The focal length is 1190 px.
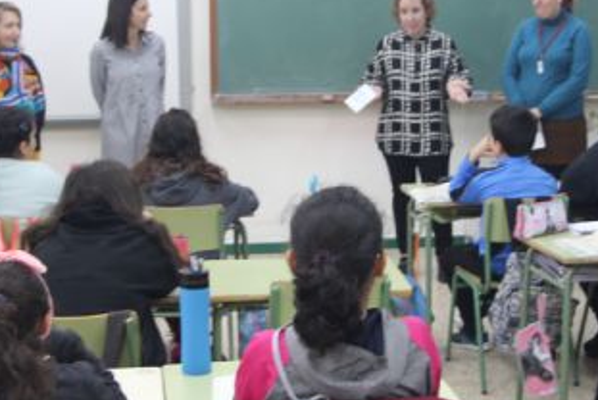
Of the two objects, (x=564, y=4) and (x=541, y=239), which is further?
(x=564, y=4)

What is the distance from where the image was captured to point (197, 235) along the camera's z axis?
435 cm

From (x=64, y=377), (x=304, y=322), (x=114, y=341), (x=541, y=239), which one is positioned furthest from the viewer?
(x=541, y=239)

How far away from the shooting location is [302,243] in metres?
2.03

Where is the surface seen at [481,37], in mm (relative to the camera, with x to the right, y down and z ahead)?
(1079, -960, 6973)

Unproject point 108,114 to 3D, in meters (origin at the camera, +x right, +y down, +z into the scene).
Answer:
(-0.94, -0.42, 5.94)

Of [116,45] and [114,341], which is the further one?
[116,45]

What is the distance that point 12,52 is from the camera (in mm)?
5552

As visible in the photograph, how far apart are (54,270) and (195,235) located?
43.1 inches

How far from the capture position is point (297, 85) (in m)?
6.90

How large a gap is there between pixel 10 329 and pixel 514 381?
9.84 feet

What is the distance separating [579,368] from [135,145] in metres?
2.49

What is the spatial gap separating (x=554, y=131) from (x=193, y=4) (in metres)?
2.16

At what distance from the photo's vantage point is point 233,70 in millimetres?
6832

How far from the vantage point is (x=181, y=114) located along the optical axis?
452 centimetres

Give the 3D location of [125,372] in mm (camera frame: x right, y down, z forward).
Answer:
(-414, 412, 2862)

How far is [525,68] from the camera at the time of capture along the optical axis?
6.24 m

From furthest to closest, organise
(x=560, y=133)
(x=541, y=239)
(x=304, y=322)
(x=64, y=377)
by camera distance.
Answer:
1. (x=560, y=133)
2. (x=541, y=239)
3. (x=64, y=377)
4. (x=304, y=322)

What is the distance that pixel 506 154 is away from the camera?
15.2 ft

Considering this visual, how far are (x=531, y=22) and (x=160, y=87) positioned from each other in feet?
6.41

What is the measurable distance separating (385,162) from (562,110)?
43.0 inches

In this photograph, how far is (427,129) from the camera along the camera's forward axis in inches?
242
